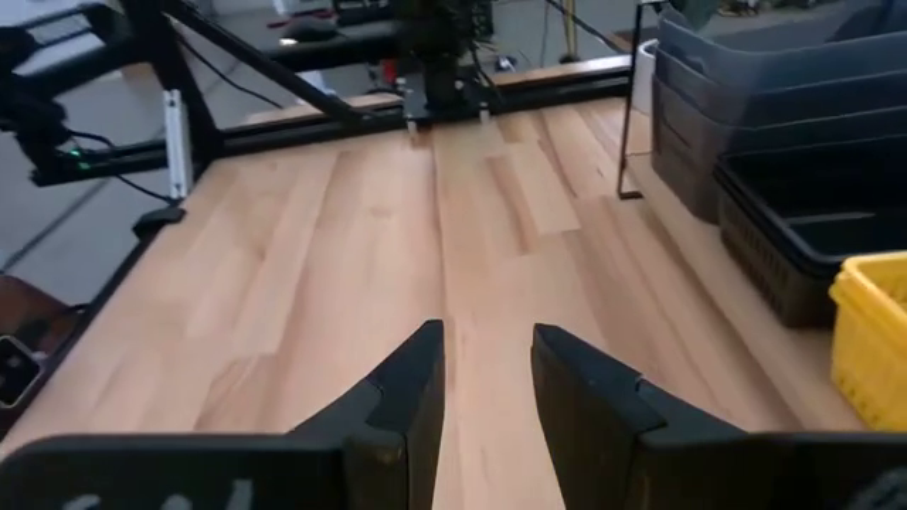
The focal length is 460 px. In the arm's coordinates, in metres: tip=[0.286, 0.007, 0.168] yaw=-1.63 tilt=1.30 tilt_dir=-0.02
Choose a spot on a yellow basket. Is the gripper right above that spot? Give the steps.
Yellow basket: at (876, 333)
Spot straight below the gripper: below the picture
Gap right in the picture ≈ 0.152 m
Gap up in the picture ≈ 0.054 m
Picture right, in the arm's axes = (cos(yaw), sin(yaw)) = (cos(-1.63), sin(-1.63)) = (-0.059, -0.998)
Picture up, in the arm's axes = (-sin(yaw), cos(yaw)) = (0.998, -0.059)
Move = gap right × picture right + gap up × picture up = 0.152 × (-0.059, -0.998) + 0.054 × (0.998, -0.059) = (0.045, -0.155) m
Target = tip + move = (0.286, 0.007) + (0.045, -0.155) = (0.331, -0.148) m
Distance to move = √(0.045² + (-0.155)²) = 0.161 m
Lined up (within 0.02 m)? 0.161 ≥ 0.02, so no
